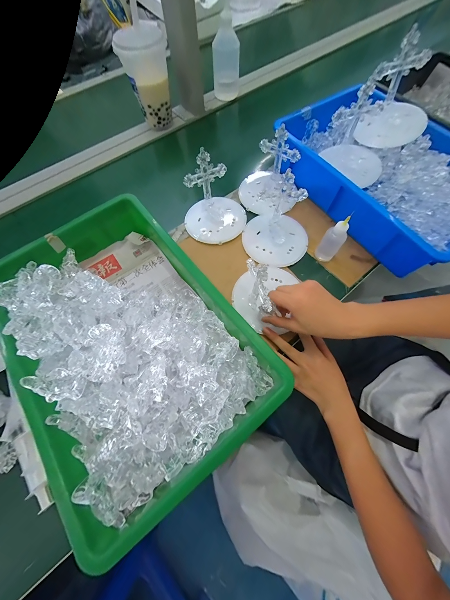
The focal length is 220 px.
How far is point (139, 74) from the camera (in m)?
0.49
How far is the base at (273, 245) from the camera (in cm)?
43.1
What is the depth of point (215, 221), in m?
0.45
